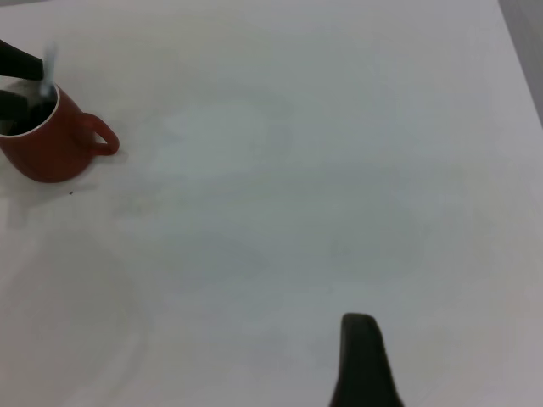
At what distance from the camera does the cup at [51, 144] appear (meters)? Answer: 0.555 m.
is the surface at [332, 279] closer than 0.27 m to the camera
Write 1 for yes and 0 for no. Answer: 0
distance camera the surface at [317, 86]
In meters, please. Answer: 0.629 m.
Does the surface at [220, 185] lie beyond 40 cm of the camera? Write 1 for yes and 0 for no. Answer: 1
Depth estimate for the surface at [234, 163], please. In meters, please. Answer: 0.587 m.
